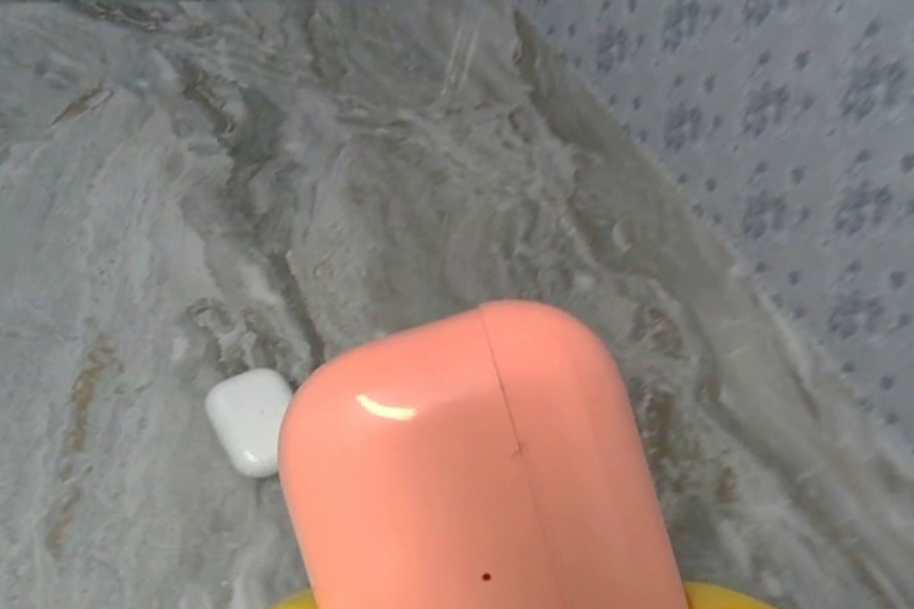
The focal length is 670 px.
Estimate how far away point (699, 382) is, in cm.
49.7
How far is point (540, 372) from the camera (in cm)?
7.5
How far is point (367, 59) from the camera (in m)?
0.580
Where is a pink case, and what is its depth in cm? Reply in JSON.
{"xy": [464, 476], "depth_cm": 7.3}
